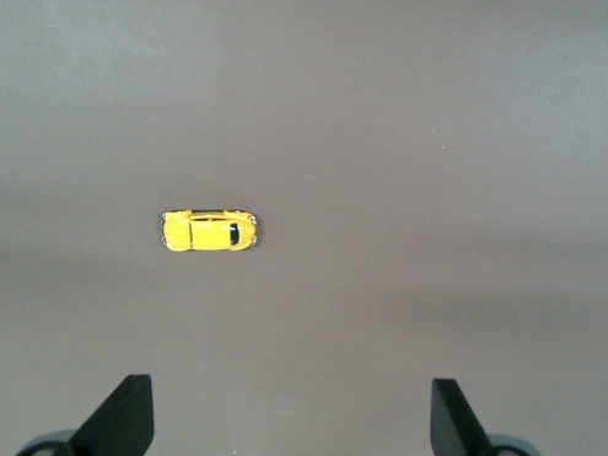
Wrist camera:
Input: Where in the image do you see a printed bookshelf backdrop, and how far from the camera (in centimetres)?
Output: I'd need a view that shows the printed bookshelf backdrop, and this one doesn't.
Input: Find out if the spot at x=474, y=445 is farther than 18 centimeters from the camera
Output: no
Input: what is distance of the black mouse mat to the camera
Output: I can't spot any black mouse mat.
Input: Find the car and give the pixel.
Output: x=208, y=230
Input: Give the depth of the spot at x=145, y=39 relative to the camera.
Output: 52.2 centimeters
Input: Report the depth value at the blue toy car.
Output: The camera can't see the blue toy car from here.
